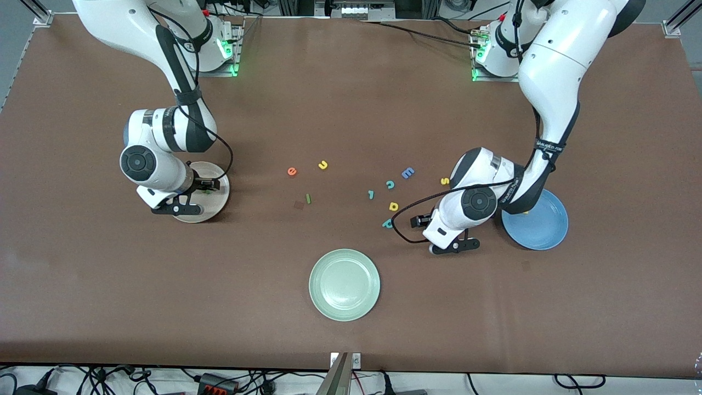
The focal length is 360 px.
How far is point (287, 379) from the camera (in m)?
0.957
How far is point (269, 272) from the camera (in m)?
1.042
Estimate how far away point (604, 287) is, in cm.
102.8
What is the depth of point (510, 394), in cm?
94.8
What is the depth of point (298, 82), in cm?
126.0
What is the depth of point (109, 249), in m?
1.065
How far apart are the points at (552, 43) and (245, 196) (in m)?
0.877
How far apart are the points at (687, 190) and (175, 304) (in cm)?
159.7
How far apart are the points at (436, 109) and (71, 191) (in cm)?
120.6
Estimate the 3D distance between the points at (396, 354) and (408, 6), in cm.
223.7
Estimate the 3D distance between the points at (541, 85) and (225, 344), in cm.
97.5
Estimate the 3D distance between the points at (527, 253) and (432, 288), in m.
0.306
